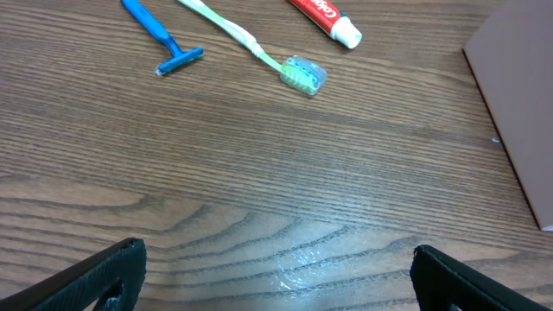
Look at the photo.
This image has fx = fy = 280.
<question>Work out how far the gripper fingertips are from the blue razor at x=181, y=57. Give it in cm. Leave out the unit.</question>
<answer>19.2</answer>
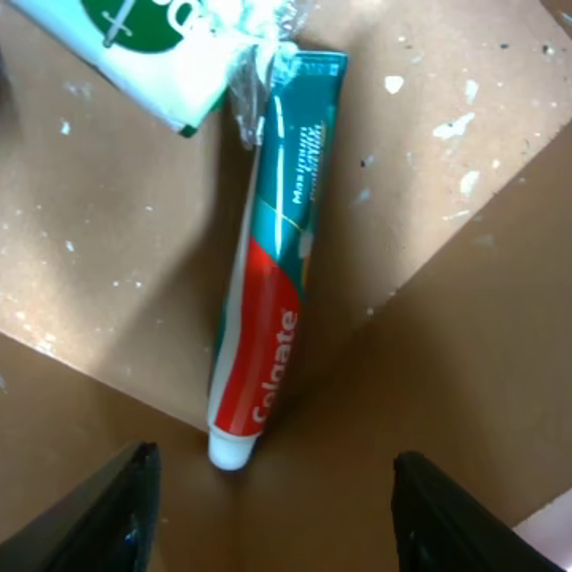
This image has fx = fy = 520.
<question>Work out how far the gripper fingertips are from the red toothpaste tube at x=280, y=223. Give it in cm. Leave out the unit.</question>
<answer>6.7</answer>
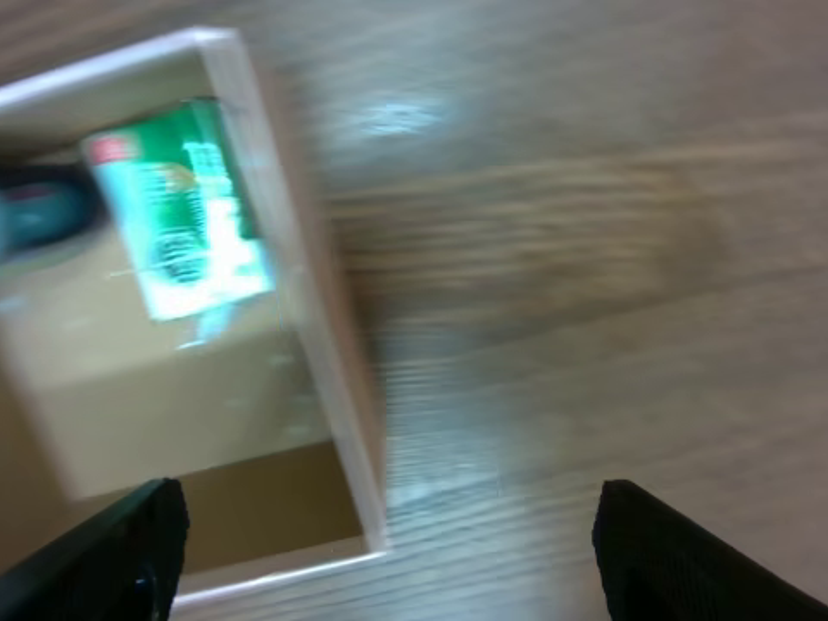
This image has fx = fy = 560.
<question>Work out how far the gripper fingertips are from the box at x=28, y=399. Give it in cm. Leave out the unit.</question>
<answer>27.8</answer>
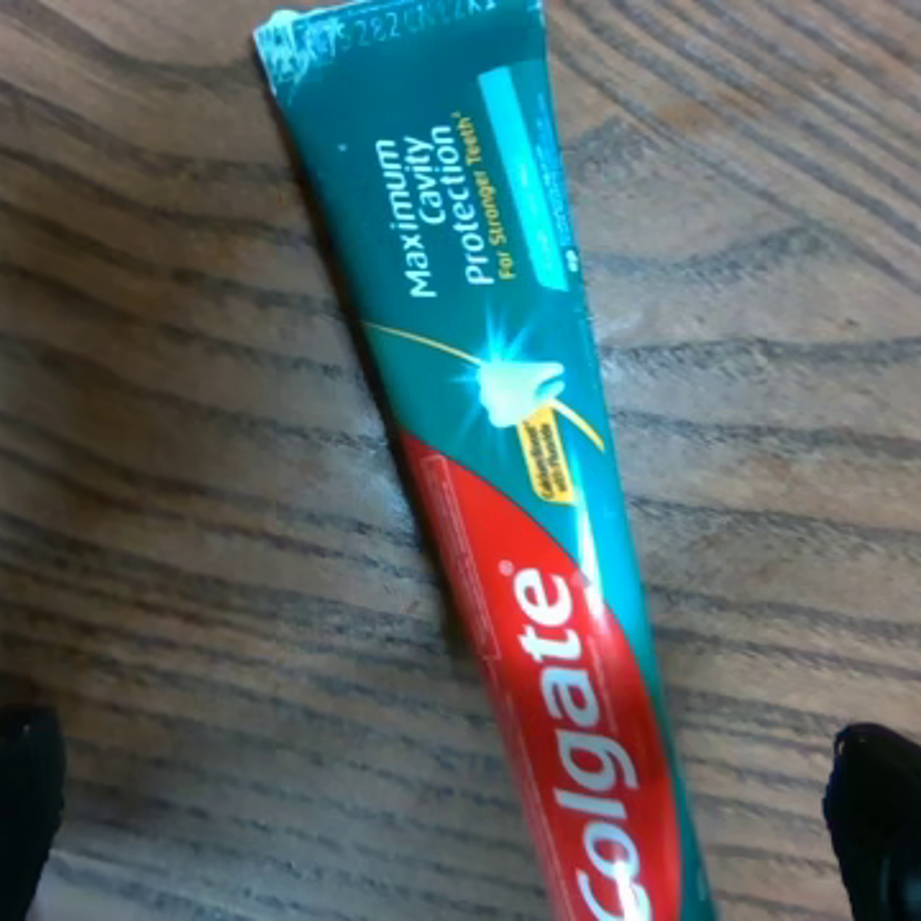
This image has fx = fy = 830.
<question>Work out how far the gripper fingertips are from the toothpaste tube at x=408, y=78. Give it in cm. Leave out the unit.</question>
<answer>7.9</answer>
